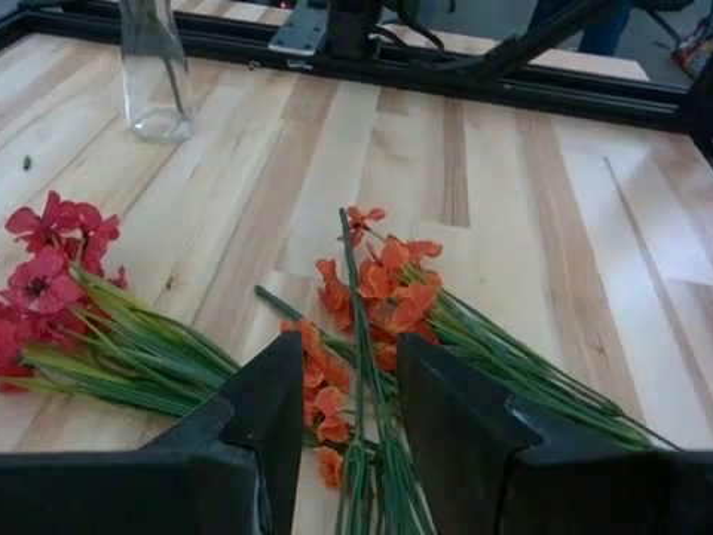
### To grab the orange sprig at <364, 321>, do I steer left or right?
right

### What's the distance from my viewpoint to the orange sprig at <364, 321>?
27 centimetres

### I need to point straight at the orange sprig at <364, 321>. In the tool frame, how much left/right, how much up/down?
right: 2 centimetres; down: 6 centimetres

